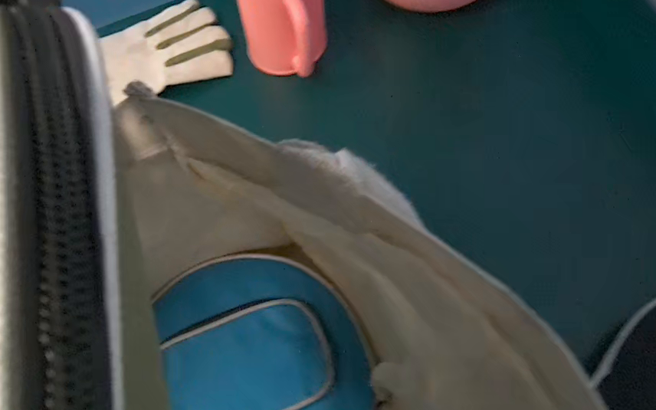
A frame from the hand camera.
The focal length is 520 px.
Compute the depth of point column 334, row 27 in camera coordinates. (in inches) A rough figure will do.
26 in
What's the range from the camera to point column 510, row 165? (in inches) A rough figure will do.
22 in
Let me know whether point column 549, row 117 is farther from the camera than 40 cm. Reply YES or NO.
YES
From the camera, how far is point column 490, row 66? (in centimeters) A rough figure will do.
62 cm
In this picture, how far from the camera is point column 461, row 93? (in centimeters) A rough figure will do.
60 cm
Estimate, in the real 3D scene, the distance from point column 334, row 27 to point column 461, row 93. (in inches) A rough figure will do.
7 in
